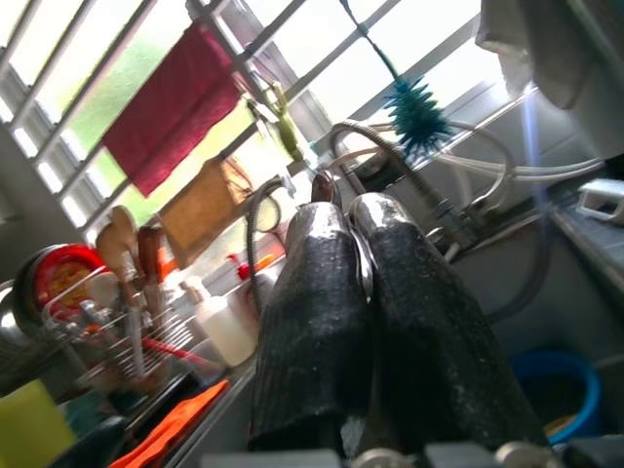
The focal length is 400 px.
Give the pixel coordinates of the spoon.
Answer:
[361,261]

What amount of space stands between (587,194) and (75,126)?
1006 millimetres

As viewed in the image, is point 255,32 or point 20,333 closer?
point 255,32

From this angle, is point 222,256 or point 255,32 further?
point 222,256

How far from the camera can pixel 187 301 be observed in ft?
2.630

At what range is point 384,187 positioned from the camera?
60.4 centimetres

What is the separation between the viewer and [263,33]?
65.1cm

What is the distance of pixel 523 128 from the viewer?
19.52 inches

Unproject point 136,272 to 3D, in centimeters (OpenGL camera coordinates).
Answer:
(-35.8, -9.3, -77.9)

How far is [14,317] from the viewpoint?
0.762 m

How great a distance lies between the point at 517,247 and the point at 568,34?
0.254 metres

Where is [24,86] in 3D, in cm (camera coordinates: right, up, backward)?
(-69.6, 34.4, -92.0)

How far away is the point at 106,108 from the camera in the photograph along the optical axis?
851mm

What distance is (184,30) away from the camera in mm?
672

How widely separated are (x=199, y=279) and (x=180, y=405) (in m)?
0.255

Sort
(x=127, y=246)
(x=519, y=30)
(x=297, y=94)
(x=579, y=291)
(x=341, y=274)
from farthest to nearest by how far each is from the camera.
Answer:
1. (x=127, y=246)
2. (x=297, y=94)
3. (x=579, y=291)
4. (x=519, y=30)
5. (x=341, y=274)

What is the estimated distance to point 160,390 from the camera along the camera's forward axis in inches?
29.64

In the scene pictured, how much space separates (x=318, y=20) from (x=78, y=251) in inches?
25.73
